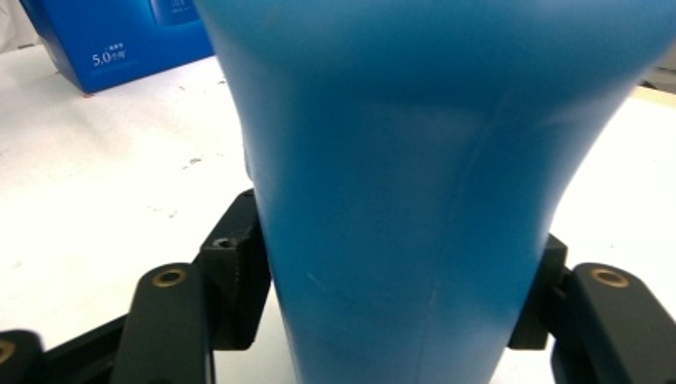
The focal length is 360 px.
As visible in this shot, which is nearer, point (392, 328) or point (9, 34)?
point (392, 328)

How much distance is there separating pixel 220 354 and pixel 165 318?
120 millimetres

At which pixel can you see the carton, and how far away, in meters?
(112,34), 0.358 meters

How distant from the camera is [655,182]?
25.1 cm

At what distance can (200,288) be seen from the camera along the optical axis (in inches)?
2.61

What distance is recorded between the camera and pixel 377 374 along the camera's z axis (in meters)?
0.076

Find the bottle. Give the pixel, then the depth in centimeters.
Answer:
(429, 158), 4.6 centimeters

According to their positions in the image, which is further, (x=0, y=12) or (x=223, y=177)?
(x=0, y=12)

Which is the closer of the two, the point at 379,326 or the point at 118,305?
the point at 379,326

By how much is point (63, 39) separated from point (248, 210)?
0.367 meters

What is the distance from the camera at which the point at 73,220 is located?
228 mm

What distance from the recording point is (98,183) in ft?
0.839

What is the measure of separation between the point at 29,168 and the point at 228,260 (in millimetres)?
293

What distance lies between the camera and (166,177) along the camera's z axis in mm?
260

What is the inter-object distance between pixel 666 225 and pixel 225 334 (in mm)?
266

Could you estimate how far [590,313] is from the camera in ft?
0.203

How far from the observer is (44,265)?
0.659 feet

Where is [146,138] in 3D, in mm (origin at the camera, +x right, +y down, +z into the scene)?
(-162, -45, 301)

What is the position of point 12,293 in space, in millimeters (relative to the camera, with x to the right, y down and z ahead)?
(-174, 54, 187)
